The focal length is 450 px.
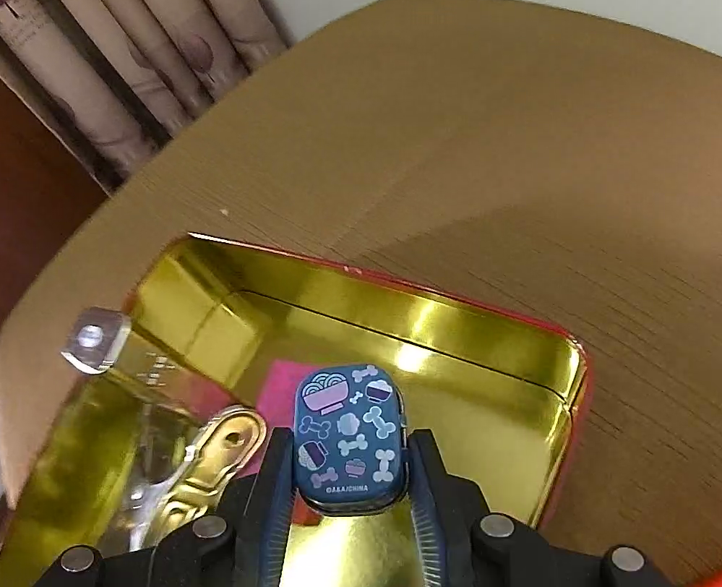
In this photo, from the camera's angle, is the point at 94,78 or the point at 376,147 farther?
the point at 94,78

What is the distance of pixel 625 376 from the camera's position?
0.136m

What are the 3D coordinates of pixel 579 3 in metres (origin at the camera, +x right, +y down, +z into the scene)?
(0.187, -0.253, 0.283)

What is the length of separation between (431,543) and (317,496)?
35 mm

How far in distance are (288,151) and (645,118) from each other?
223mm

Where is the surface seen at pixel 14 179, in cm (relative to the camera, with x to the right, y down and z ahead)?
(-54.6, -19.6, 52.3)

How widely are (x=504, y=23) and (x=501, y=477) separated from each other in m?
0.332

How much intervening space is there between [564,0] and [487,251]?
0.952 feet

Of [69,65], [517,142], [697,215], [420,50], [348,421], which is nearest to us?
[348,421]

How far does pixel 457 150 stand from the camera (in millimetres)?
226

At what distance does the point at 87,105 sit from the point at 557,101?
623mm

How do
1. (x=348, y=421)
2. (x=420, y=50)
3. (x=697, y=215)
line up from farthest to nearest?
1. (x=420, y=50)
2. (x=697, y=215)
3. (x=348, y=421)

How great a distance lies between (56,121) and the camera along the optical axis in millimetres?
516

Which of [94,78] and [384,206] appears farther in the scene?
[94,78]

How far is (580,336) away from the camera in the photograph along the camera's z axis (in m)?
0.151

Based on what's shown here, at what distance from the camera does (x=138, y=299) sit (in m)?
0.171

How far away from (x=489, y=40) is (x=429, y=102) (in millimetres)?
93

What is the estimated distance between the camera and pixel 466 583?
63 mm

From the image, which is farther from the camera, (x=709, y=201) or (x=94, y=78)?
(x=94, y=78)

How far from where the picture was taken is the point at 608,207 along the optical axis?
0.176 metres

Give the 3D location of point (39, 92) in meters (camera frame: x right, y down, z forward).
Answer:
(-0.468, -0.311, 0.473)

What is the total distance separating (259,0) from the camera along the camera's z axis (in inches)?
23.72

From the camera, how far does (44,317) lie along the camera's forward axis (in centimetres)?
29.4
